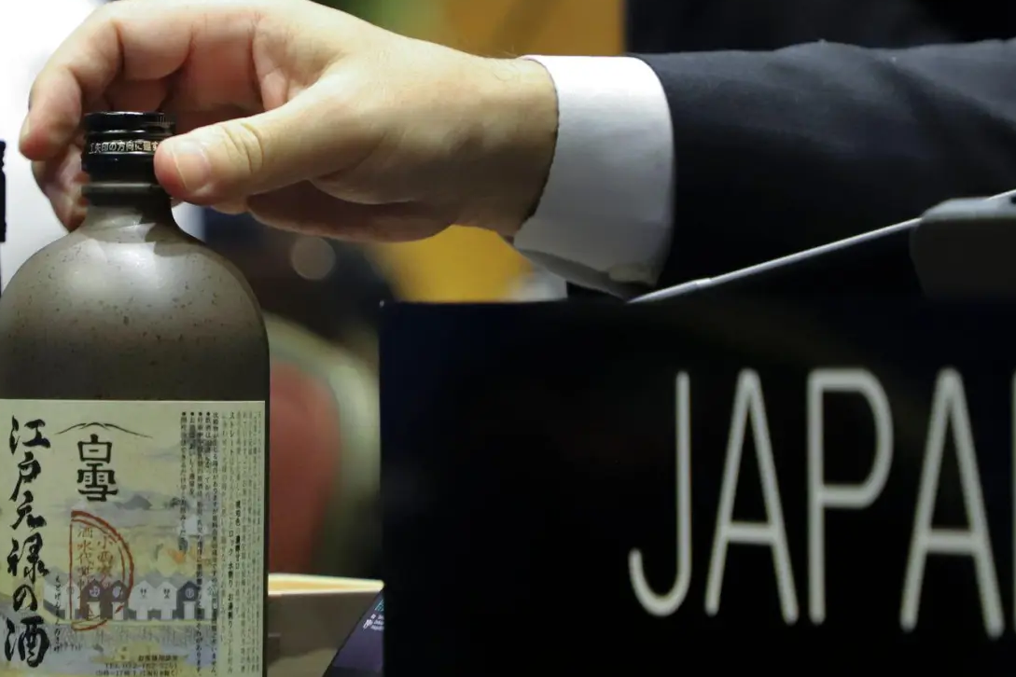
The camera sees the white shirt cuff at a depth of 68 centimeters.
